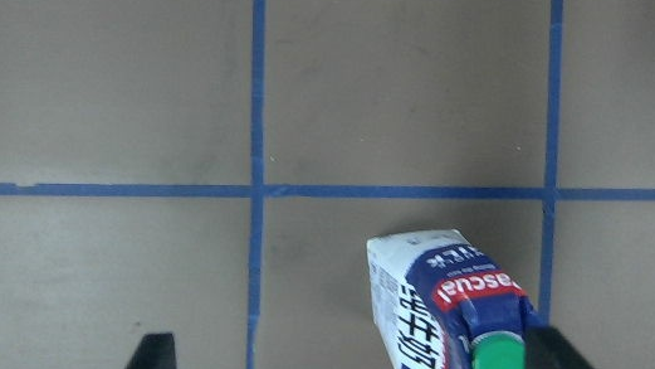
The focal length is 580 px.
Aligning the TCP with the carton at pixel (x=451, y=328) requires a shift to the right.
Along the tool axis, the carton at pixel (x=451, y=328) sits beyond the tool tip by 13.2 cm.
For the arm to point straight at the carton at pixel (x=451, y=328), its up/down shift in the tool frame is 5.6 cm down.
